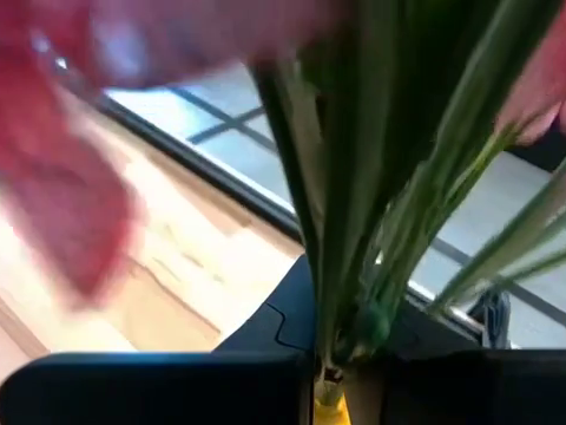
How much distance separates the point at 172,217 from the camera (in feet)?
1.39

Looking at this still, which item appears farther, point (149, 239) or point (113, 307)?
point (149, 239)

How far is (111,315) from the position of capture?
33.3 centimetres

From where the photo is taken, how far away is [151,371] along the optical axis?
1.38 inches

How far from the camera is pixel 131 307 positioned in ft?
1.12

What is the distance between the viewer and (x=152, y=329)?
0.33 metres

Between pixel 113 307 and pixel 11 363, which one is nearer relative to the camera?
pixel 11 363

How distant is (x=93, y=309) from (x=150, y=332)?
0.06m

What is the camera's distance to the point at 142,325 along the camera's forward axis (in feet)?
1.08

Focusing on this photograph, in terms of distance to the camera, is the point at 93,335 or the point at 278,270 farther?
the point at 278,270

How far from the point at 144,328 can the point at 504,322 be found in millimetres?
312

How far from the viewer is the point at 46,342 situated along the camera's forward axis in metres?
0.31

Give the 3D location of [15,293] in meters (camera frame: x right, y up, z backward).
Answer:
(-0.231, -0.070, -0.336)

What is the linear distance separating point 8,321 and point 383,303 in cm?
35.1

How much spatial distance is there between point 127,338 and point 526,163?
250.6 cm

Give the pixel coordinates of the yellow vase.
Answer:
(329,412)

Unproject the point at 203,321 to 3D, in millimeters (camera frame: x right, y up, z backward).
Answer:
(-69, -96, -339)

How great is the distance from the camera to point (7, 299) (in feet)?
1.09
